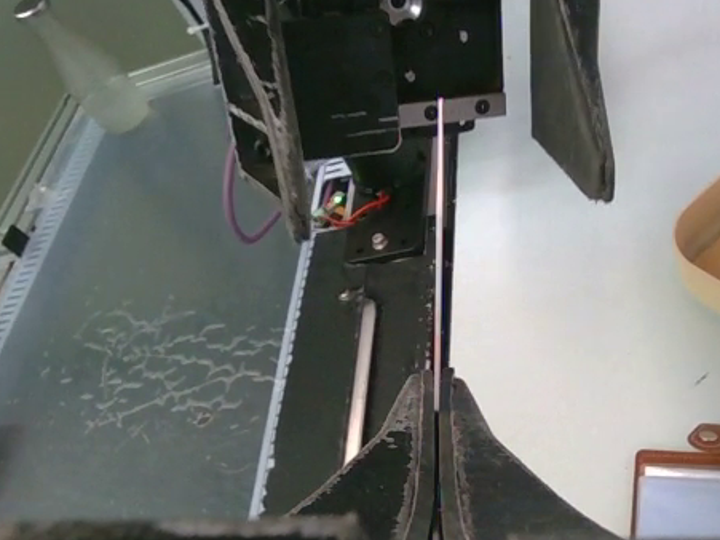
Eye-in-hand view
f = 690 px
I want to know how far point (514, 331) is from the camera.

About 485 mm.

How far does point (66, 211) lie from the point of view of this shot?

About 847 mm.

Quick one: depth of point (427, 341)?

About 510 mm.

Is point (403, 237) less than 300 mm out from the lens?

No.

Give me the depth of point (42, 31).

About 815 mm.

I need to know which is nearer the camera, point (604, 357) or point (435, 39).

Point (435, 39).

